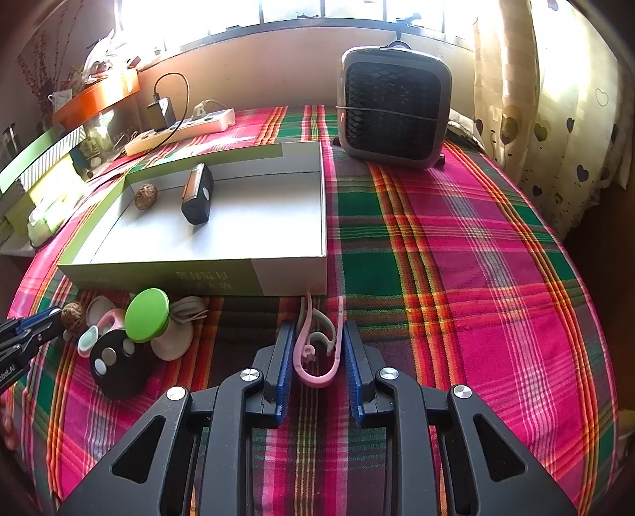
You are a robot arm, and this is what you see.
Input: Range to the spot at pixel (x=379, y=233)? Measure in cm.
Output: Roughly 17.7 cm from the viewpoint.
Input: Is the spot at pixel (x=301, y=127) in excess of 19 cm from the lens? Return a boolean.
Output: True
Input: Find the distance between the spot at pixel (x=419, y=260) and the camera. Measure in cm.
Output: Around 16.0 cm.
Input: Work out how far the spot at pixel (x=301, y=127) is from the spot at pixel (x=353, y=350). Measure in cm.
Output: About 36.2 cm, straight-line.
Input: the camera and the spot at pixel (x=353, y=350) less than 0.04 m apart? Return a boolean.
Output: False
